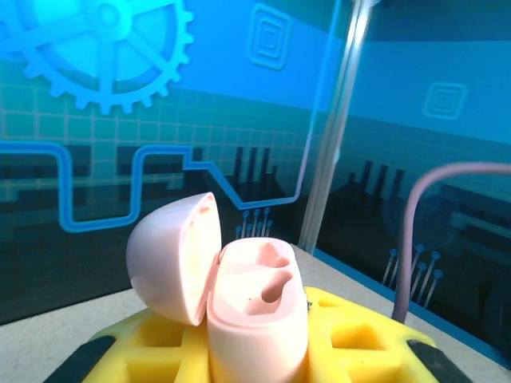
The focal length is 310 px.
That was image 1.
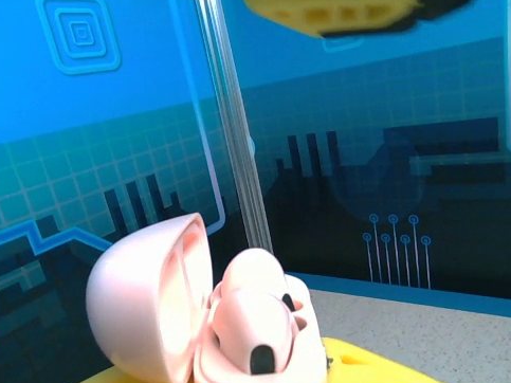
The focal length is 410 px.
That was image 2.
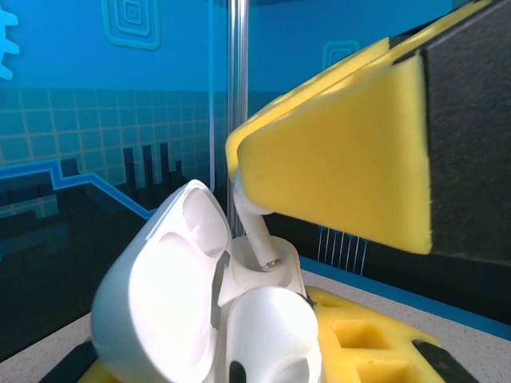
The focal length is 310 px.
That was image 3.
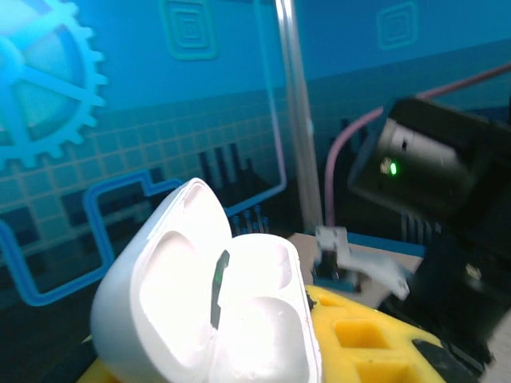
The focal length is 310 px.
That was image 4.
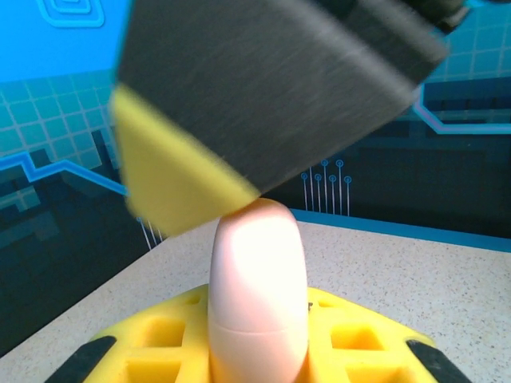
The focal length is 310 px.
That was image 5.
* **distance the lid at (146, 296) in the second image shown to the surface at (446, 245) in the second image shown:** 0.737 metres.
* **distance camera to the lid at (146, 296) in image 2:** 0.055 metres.
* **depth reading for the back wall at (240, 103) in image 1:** 0.674 metres.
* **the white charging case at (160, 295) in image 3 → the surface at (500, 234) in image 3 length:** 0.063 metres.
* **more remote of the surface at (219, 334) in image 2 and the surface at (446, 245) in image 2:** The surface at (446, 245) in image 2.
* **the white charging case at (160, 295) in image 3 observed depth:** 0.053 metres.
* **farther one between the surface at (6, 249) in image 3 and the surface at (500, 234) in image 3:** The surface at (6, 249) in image 3.
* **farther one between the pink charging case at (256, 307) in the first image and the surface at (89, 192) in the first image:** The surface at (89, 192) in the first image.
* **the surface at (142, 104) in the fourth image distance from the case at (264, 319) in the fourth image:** 0.555 metres.
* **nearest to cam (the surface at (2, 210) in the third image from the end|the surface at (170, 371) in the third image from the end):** The surface at (170, 371) in the third image from the end.
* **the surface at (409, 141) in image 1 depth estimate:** 0.751 metres.
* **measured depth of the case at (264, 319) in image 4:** 0.067 metres.
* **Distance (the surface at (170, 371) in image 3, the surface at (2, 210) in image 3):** 0.527 metres.
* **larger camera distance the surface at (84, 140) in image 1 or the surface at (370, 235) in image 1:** The surface at (370, 235) in image 1.
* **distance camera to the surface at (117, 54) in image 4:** 0.516 metres.
